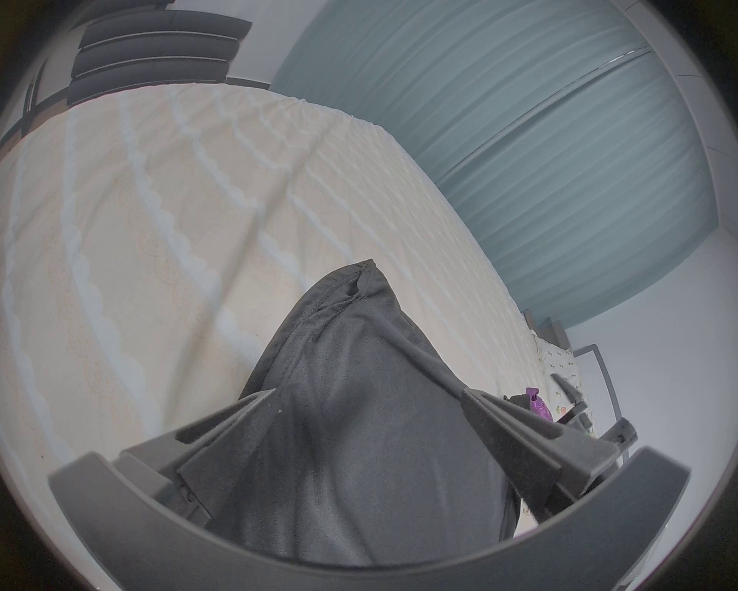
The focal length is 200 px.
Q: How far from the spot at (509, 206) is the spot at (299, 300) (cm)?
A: 147.8 cm
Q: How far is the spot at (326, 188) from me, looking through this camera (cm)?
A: 27.1 cm
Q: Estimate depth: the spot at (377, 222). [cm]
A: 32.0 cm
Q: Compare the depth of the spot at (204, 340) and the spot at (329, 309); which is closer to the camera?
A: the spot at (204, 340)
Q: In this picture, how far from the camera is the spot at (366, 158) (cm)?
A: 45.3 cm
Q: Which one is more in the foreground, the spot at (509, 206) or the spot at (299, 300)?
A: the spot at (299, 300)
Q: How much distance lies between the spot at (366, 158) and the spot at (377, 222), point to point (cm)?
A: 26.7 cm
